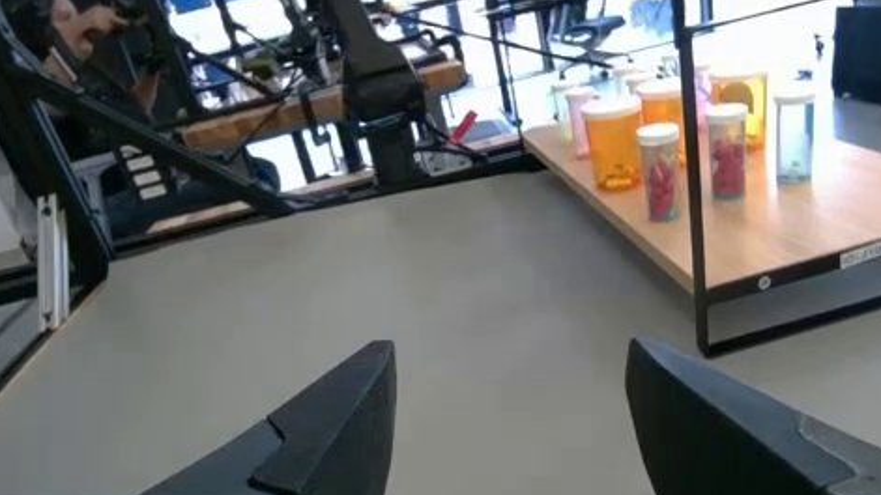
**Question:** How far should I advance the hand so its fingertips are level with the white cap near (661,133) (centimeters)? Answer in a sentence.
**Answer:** The white cap near (661,133) is 31.9 centimeters ahead.

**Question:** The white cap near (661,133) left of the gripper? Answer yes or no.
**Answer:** no

